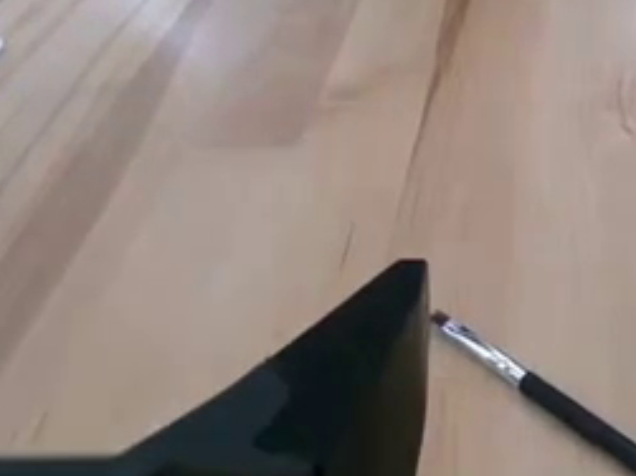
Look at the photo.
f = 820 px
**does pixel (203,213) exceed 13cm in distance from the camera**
yes

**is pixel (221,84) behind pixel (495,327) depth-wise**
yes

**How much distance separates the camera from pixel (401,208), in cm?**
29.1

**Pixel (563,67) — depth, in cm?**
33.0

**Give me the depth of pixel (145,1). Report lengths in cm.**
44.9

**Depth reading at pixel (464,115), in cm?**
32.1

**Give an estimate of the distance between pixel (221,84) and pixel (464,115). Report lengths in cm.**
11.4

